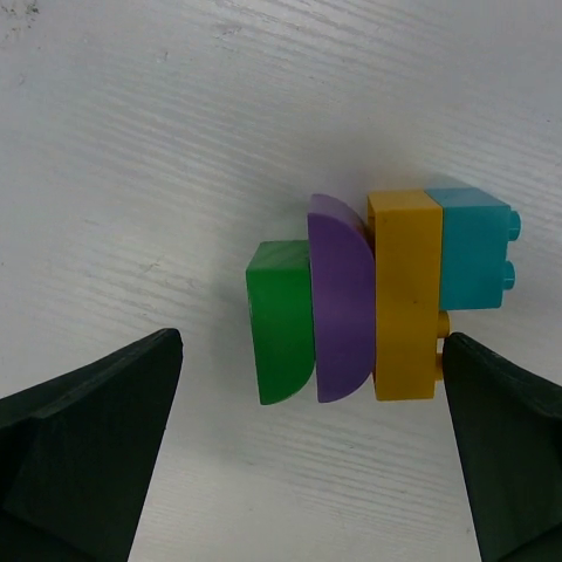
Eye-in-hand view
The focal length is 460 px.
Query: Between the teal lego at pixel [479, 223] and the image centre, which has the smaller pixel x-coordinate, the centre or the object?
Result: the centre
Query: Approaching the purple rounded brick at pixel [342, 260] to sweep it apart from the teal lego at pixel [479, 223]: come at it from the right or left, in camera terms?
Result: right
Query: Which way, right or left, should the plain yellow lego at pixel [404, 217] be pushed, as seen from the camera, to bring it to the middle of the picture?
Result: left
